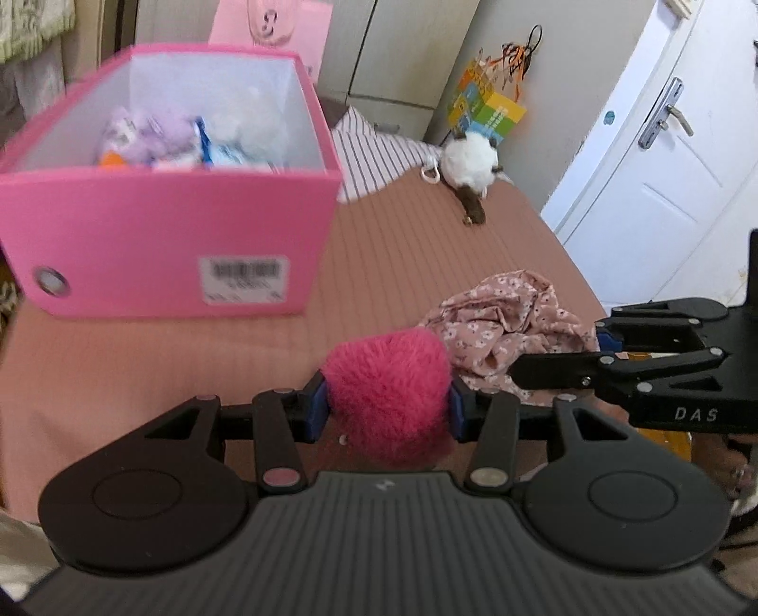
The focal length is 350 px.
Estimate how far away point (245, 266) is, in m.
0.181
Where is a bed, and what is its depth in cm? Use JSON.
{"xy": [402, 246], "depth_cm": 32.1}
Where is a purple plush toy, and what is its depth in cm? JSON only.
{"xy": [141, 138], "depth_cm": 23.9}
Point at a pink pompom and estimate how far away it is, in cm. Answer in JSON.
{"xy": [388, 398], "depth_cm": 12.4}
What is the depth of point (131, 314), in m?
0.180
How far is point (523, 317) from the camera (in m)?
0.176
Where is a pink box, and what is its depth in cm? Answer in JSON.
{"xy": [179, 227], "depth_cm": 14.7}
